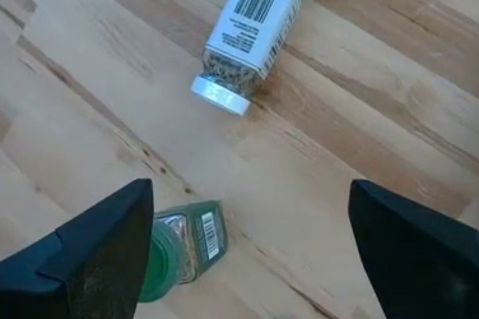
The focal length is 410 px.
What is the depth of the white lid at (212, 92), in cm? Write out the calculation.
Real size ≈ 4.2 cm
Edge pixels: (194, 83), (246, 109)
Apparent size = √((246 − 194)² + (109 − 83)²) = 58 px
Depth = focal length × real size ÷ apparent size = 410 × 4.2 ÷ 58 = 29.7 cm
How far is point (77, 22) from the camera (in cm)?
37.5
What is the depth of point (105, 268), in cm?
7.1
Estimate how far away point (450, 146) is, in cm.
28.3
